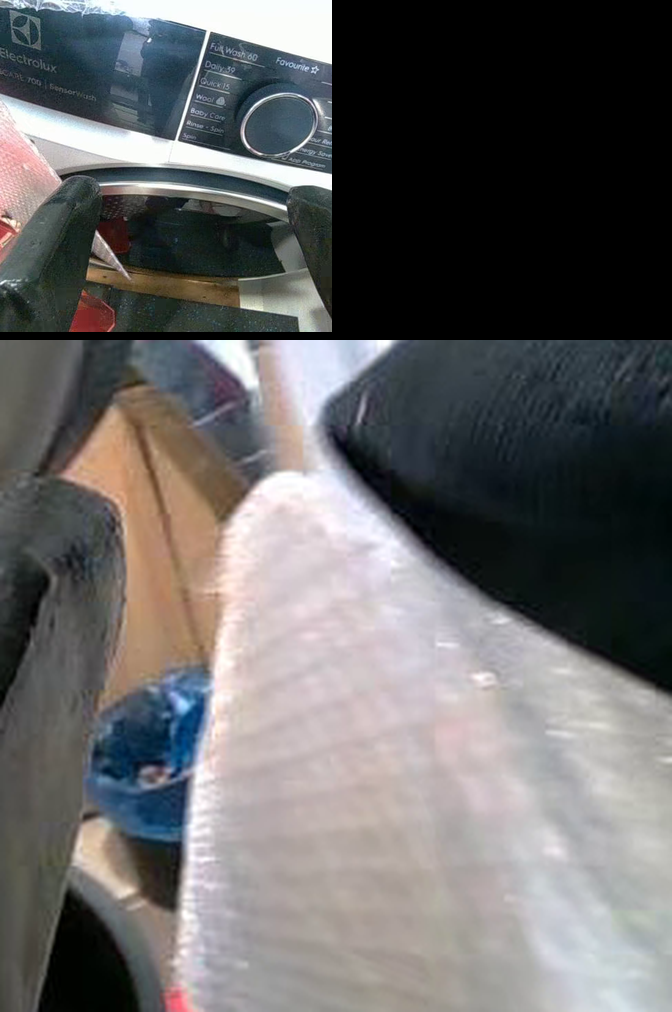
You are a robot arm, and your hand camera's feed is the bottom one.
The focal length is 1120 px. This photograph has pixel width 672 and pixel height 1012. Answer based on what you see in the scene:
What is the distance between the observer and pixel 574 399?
9.3cm

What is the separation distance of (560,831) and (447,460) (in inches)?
3.61

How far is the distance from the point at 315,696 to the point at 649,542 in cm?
14.0

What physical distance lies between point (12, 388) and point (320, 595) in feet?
0.260

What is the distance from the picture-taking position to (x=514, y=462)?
10.1 cm

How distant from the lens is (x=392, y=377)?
0.126 metres

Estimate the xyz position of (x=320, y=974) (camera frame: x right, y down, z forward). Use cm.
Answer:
(-0.4, 6.5, 25.4)

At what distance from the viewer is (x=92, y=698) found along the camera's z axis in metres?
0.089

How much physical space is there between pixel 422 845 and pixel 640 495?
128 millimetres

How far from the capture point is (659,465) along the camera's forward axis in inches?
3.59

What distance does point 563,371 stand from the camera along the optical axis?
0.094 m

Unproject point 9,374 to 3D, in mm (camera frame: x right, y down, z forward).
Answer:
(-69, -63, 226)

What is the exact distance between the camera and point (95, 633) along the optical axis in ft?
0.286

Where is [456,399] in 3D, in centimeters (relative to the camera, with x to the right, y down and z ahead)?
(1.1, -2.7, 10.6)

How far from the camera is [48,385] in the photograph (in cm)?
22.8

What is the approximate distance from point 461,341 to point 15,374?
0.476 feet

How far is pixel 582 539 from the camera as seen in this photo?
0.102 metres

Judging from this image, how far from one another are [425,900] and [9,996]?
0.500 ft
